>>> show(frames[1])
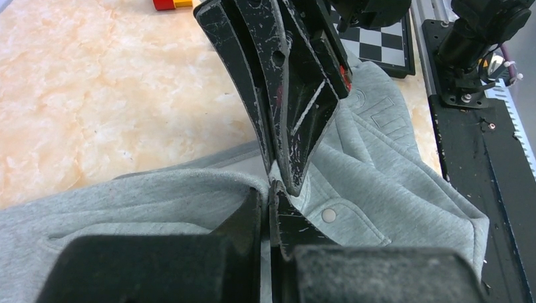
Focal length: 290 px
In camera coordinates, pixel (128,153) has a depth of 360 mm.
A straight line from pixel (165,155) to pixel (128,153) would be 46 mm long.
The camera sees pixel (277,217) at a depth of 96 mm.
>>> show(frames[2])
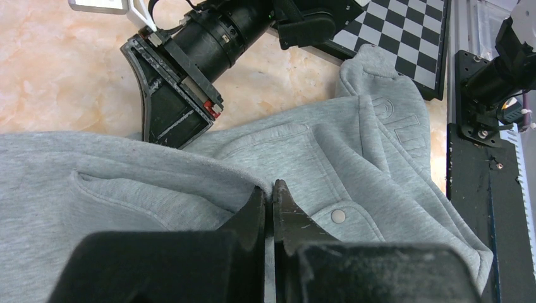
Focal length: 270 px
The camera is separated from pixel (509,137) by 442 mm.
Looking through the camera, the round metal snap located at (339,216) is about 299 mm away.
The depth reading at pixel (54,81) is 320 mm.
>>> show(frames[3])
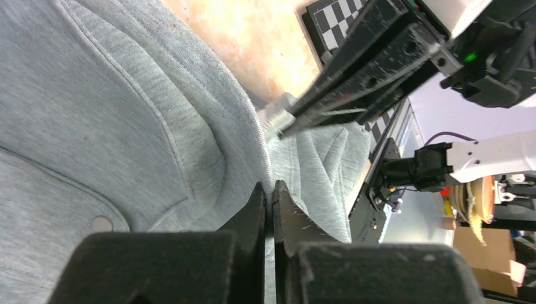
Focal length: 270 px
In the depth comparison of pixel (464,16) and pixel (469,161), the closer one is pixel (464,16).
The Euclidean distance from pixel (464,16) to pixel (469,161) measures 388 mm.
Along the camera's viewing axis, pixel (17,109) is 157 mm out.
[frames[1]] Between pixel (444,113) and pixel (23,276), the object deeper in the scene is pixel (444,113).
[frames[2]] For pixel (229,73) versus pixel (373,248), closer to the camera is pixel (373,248).
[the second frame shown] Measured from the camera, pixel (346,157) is 317 mm away.
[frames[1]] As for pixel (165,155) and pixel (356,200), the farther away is pixel (165,155).
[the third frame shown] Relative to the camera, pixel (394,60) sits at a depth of 181 mm.
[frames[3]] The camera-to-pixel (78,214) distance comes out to 197 mm.
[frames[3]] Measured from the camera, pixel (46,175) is 185 mm away.
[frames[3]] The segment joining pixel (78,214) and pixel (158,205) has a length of 60 mm.
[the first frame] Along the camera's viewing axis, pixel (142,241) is 35 mm out.
